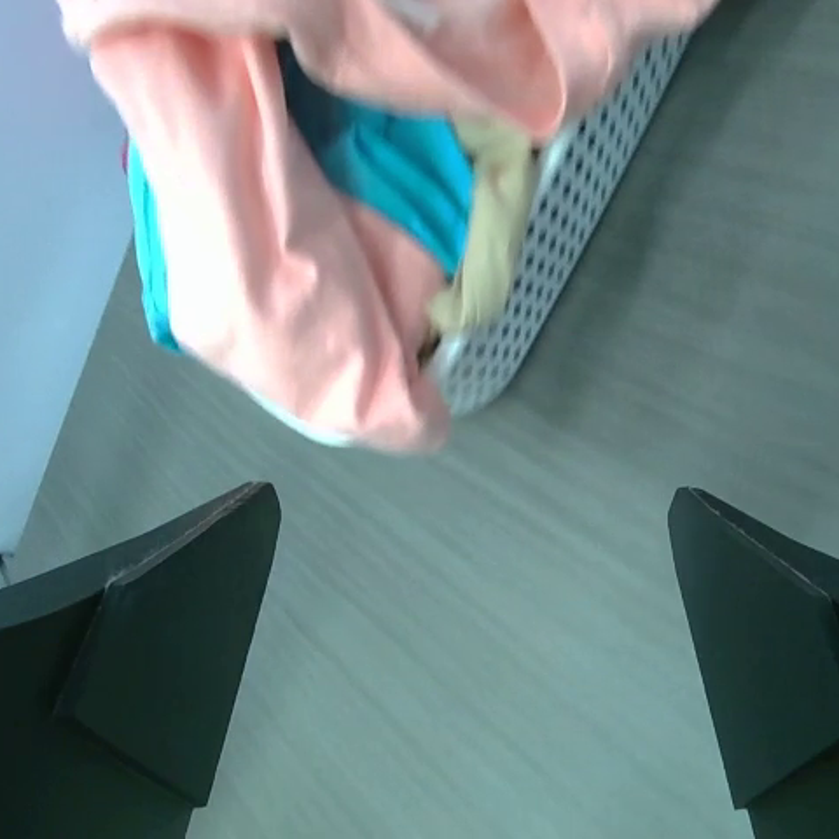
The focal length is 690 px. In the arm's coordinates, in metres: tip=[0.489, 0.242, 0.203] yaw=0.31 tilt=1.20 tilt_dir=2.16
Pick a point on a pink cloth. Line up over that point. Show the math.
Pink cloth: at (296, 298)
Spot straight below the gripper: (714, 543)
Gap right in the picture ≈ -0.093 m
Gap up in the picture ≈ 0.079 m
Picture right, in the arm's axes = (cos(yaw), sin(yaw)) = (cos(0.31), sin(0.31)) = (0.952, 0.305)
Picture up, in the arm's axes = (-sin(yaw), cos(yaw)) = (-0.305, 0.952)
Move = gap right · picture right + gap up · picture up = -0.093 · (0.952, 0.305) + 0.079 · (-0.305, 0.952) = (-0.113, 0.047) m
Goal = tip + move = (0.489, 0.242) + (-0.113, 0.047) = (0.376, 0.289) m
Distance to move = √((-0.113)² + 0.047²) = 0.122 m
Lined up to begin with (within 0.02 m)? 0.122 ≥ 0.02, so no
